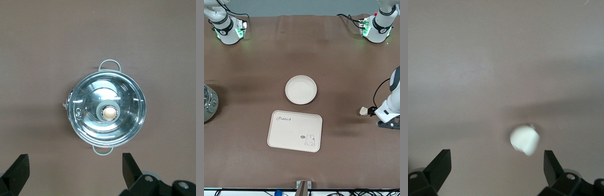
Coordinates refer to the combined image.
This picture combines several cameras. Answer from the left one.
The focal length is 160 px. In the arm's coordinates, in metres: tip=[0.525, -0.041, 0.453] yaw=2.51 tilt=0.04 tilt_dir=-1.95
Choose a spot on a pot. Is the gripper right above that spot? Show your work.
Pot: pixel (107, 110)
Where the gripper would land: (83, 106)
Offset right in the image ≈ 0.074 m
Offset up in the image ≈ -0.001 m
Image right, in the arm's axes = (cos(yaw), sin(yaw)) = (cos(2.51), sin(2.51)) = (-0.807, 0.590)
Image up, in the arm's axes = (-sin(yaw), cos(yaw)) = (-0.590, -0.807)
Move = offset right * image right + offset up * image up = 0.074 * (-0.807, 0.590) + (-0.001) * (-0.590, -0.807) = (-0.059, 0.044) m
New position = tip + move = (0.525, -0.041) + (-0.059, 0.044) = (0.466, 0.003) m
Length of the move = sqrt((-0.059)^2 + 0.044^2) = 0.074 m
Lined up (within 0.02 m)? 0.074 >= 0.02, so no
